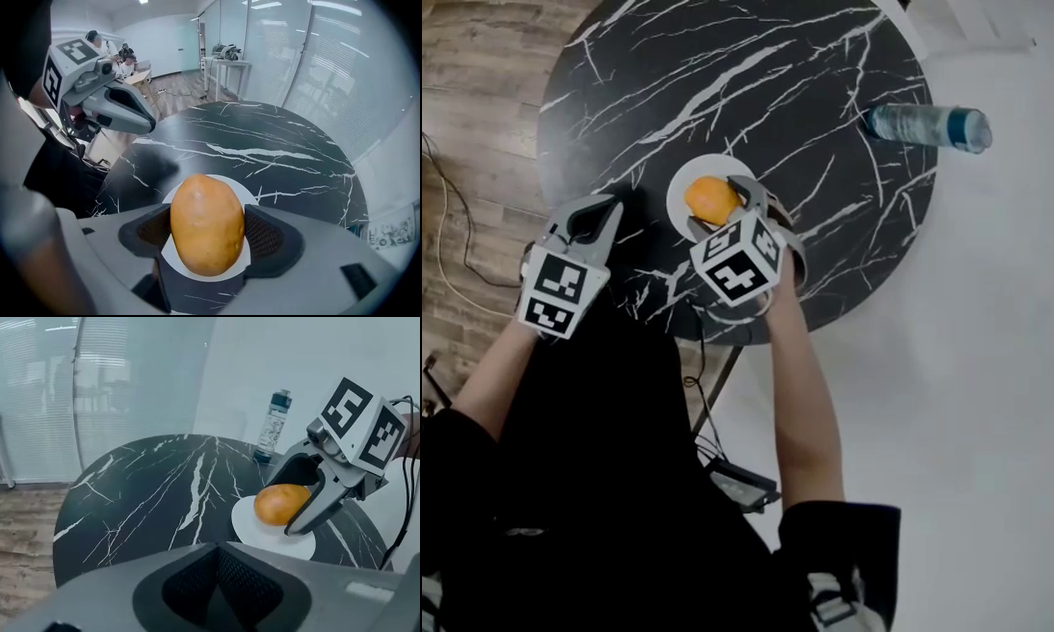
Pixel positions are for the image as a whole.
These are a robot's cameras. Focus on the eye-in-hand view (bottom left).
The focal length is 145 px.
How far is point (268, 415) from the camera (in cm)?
49.0
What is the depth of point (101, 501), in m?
0.200
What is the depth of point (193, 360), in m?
1.114
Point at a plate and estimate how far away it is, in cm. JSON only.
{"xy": [267, 540], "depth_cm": 20.5}
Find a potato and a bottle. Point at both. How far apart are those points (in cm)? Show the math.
Potato: pixel (281, 505), depth ≈ 17.5 cm
Bottle: pixel (274, 426), depth ≈ 48.5 cm
Difference across the image ≈ 22.7 cm
Depth difference = 48.5 - 17.5 = 31.0 cm
Straight-line distance = sqrt(difference across the image^2 + depth difference^2) = sqrt(22.7^2 + 31.0^2) = 38.4 cm
